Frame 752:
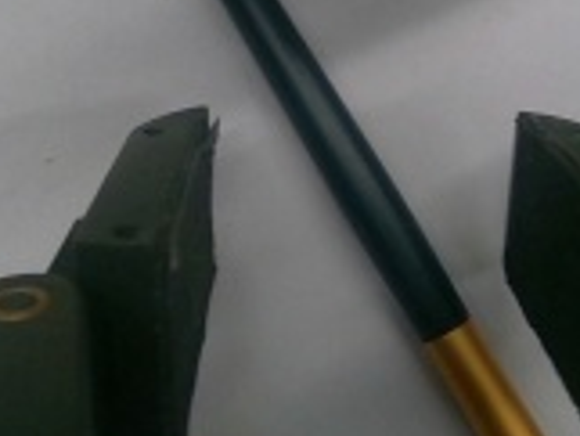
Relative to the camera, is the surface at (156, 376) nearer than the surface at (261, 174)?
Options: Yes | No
Yes
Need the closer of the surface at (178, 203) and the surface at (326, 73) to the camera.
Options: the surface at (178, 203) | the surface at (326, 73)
the surface at (178, 203)
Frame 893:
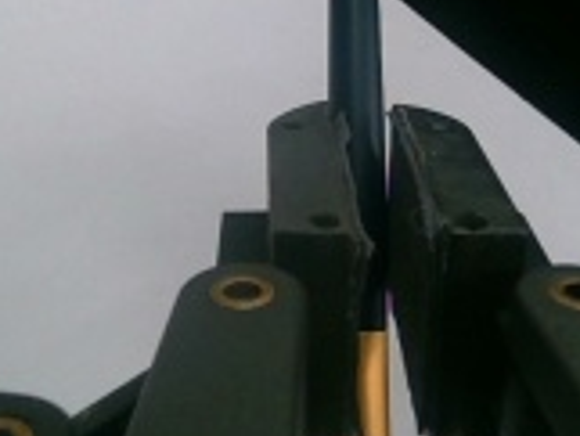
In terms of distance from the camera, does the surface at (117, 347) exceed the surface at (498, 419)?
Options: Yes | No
Yes
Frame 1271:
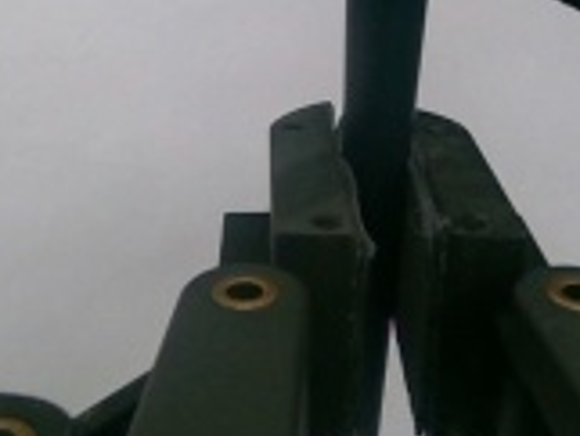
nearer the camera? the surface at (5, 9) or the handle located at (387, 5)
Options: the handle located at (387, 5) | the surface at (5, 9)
the handle located at (387, 5)
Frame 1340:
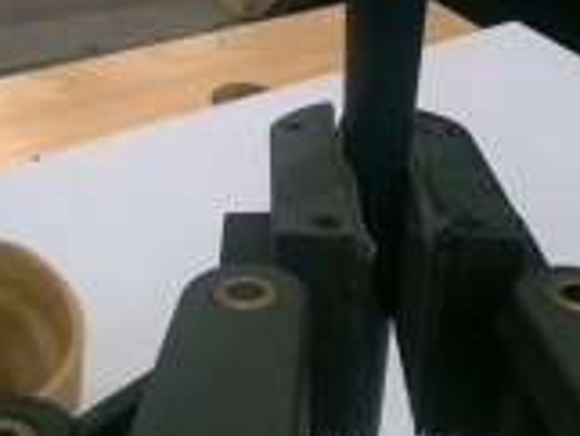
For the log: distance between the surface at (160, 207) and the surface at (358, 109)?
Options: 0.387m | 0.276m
0.276m
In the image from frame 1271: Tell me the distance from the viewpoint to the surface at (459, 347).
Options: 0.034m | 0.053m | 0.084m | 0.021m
0.084m
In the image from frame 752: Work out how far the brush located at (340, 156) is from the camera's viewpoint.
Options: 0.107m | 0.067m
0.107m
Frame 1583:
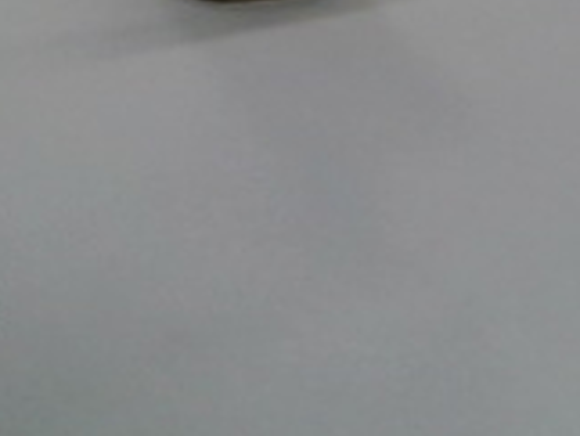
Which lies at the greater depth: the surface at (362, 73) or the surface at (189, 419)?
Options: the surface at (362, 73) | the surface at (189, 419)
the surface at (362, 73)
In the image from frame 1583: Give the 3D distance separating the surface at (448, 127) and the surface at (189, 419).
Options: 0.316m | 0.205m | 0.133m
0.133m
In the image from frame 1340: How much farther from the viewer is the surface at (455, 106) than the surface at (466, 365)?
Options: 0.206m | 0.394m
0.394m
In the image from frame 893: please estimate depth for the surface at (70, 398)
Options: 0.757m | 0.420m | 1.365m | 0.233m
0.233m
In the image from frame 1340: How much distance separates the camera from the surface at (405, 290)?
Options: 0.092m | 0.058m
0.092m
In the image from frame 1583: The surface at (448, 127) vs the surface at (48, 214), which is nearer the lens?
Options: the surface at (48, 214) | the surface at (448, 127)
the surface at (48, 214)
